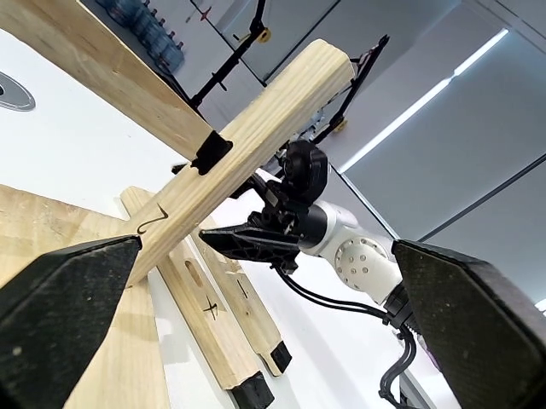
Question: How far into the scene is point (66, 139), counting from the camera? Round it. Reply in plain English.
Answer: The depth is 27 cm.

Question: farther from camera: point (360, 243) or point (286, 342)? Reply in plain English.
Answer: I'd go with point (286, 342).

Question: Say which is more distant from the camera: point (297, 212) or point (254, 166). Reply in plain English.
Answer: Point (297, 212) is more distant.

Question: What's the camera depth reading for point (243, 256)? Round it. Reply in plain English.
Answer: Around 24 cm.

Question: Distance of point (87, 269) relative to point (243, 256)? Round it. Reply in plain English.
Answer: Close to 18 cm.

Question: what depth is point (87, 269) at
Round it. Reply in plain English.
Answer: 7 cm.

Question: Estimate the true distance between point (254, 166) and point (297, 212). Round it. Reply in plain English.
Answer: My estimate is 8 cm.

